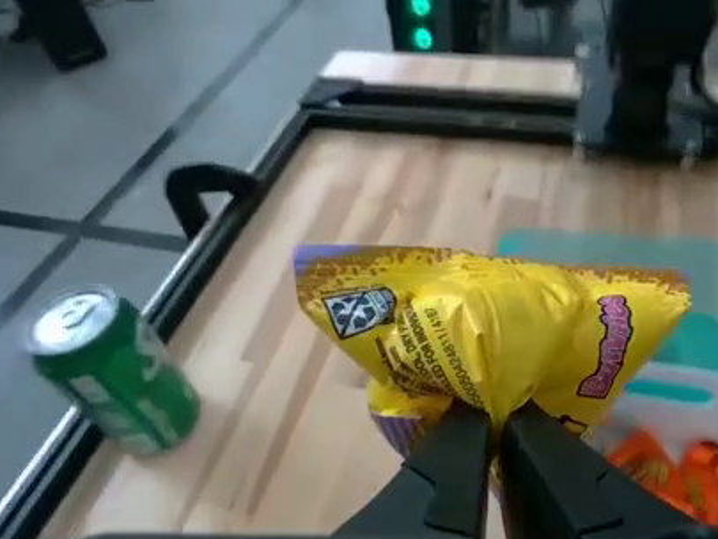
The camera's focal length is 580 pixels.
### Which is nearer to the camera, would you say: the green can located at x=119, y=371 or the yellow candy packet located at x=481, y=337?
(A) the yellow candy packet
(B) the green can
(A)

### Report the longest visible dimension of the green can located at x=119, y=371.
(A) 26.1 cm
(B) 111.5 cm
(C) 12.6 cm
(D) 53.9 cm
(C)

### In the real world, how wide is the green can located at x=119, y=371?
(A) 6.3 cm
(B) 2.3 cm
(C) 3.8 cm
(A)

